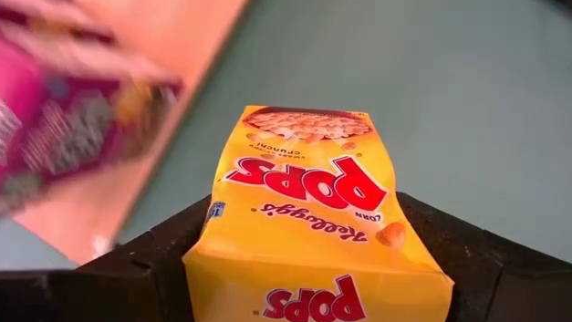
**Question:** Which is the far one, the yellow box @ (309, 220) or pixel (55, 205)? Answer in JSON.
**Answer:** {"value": "pixel (55, 205)"}

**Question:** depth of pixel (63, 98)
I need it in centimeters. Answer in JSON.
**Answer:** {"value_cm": 13.9}

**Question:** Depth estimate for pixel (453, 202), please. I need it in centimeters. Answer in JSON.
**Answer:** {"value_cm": 27.4}

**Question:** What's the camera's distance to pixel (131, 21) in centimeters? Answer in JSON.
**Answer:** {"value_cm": 23.5}

